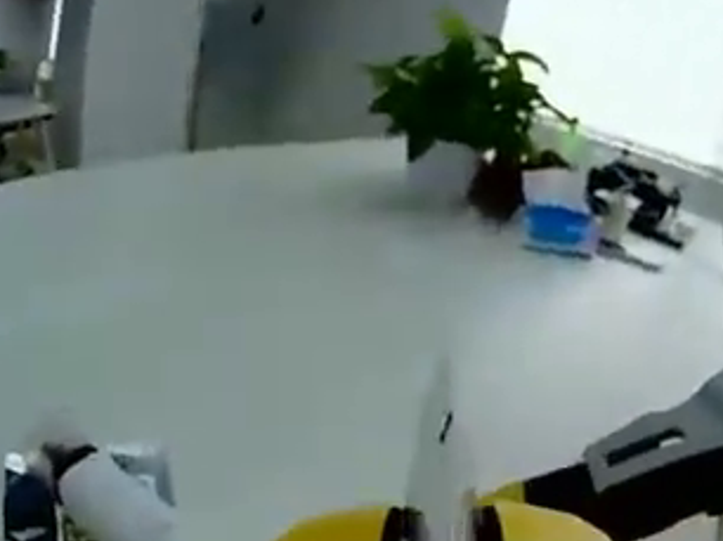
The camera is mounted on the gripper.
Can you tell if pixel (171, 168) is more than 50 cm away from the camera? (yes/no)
yes
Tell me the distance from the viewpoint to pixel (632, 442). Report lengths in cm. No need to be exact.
14
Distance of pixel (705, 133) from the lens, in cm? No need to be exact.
178
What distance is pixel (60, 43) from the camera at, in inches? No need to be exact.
89
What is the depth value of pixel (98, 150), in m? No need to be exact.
2.43
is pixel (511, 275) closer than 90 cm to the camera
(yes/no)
yes
